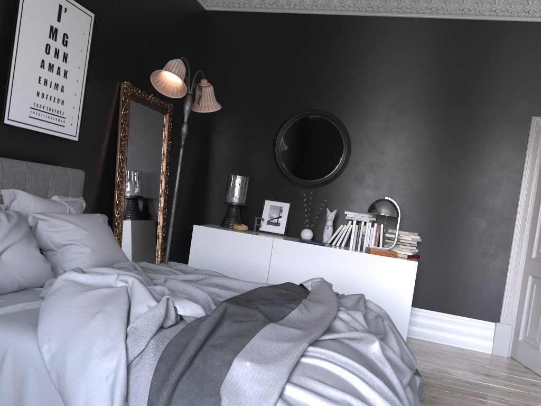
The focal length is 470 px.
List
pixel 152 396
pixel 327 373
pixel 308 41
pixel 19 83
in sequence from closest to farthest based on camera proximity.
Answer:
pixel 152 396
pixel 327 373
pixel 19 83
pixel 308 41

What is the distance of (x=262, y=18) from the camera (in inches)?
224

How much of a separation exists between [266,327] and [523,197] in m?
3.99

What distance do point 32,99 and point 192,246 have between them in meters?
2.33

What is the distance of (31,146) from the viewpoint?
348 centimetres

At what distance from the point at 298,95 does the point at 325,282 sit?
119 inches

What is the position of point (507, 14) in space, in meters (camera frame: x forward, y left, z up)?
(4.96, -2.51, 2.10)

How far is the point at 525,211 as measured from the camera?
491 cm

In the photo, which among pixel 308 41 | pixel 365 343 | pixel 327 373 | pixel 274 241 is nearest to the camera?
pixel 327 373

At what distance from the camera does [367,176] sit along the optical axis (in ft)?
17.5

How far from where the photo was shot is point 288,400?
5.31 ft

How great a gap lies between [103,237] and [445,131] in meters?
3.76

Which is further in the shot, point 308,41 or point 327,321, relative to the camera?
point 308,41

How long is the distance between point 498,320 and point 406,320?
1156 mm

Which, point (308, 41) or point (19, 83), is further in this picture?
point (308, 41)

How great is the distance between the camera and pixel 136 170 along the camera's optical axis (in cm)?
472

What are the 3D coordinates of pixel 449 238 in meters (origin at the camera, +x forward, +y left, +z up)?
(5.11, -1.96, -0.29)

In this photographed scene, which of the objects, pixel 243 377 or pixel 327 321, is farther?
pixel 327 321

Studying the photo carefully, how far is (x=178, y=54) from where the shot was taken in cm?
540

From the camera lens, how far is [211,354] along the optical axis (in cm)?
177

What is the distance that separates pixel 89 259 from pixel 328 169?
3127 millimetres

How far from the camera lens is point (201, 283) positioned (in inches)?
112

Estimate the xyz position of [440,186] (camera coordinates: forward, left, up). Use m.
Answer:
(5.14, -1.86, 0.28)
